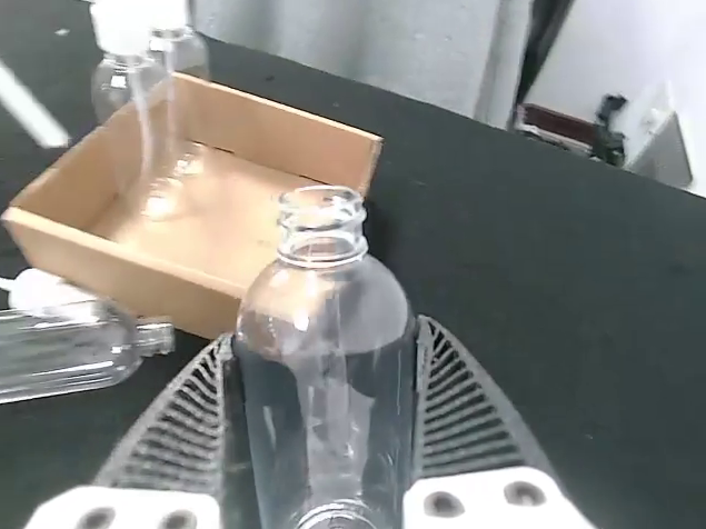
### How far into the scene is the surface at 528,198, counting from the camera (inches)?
roughly 14.4 in

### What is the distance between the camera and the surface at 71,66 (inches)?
roughly 15.6 in

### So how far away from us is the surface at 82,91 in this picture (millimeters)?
roughly 378 mm

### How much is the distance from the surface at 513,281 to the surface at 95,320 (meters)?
roughly 0.238 m

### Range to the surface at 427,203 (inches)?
roughly 13.6 in

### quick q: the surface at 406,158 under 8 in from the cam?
no

